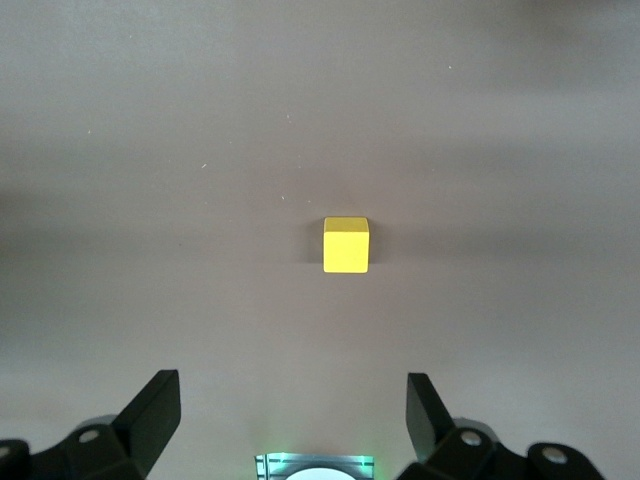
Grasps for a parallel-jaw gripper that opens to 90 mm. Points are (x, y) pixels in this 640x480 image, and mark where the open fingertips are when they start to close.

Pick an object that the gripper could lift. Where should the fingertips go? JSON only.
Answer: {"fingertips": [[315, 241], [375, 242]]}

